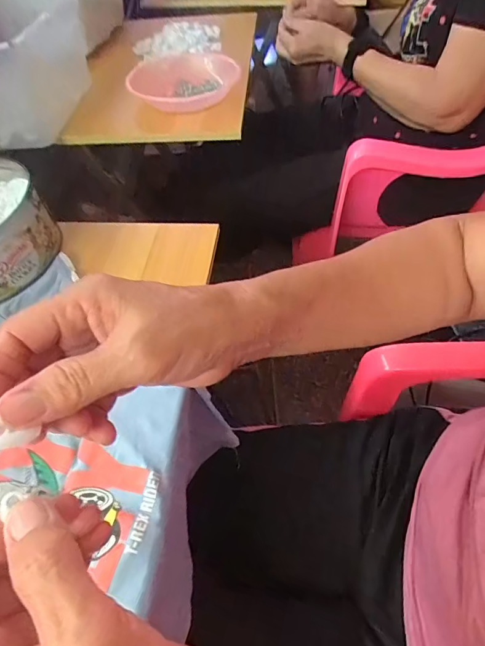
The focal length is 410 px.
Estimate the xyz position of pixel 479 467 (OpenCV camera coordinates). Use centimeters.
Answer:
(17.4, 10.6, 29.8)

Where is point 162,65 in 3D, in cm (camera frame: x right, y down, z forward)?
(-14.3, -46.1, 72.6)

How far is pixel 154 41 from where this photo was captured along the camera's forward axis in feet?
2.945

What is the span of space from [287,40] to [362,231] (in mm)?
762

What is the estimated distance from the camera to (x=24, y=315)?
0.632 feet

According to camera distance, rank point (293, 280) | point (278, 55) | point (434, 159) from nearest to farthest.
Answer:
1. point (293, 280)
2. point (434, 159)
3. point (278, 55)

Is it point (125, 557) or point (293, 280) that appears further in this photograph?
point (125, 557)

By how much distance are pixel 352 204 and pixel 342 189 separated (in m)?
0.043

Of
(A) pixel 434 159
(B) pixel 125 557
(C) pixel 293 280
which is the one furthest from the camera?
(A) pixel 434 159

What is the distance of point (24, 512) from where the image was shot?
6.41 inches

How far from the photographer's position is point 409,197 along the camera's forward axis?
2.289 ft

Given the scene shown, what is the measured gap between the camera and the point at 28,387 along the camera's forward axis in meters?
0.181

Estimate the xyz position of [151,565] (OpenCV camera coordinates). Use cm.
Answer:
(-6.1, 16.3, 27.3)

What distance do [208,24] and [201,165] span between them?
1.231 feet

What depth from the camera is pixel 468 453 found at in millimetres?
330

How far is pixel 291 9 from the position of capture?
107.4 centimetres

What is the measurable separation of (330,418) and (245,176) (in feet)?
1.755

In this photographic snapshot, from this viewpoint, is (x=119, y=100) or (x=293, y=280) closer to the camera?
(x=293, y=280)

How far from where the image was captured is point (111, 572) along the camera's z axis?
267 millimetres

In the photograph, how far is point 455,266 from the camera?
294mm

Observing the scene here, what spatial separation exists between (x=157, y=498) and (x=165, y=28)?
40.80 inches

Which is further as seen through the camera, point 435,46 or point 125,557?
point 435,46

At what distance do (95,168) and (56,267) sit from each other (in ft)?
1.593
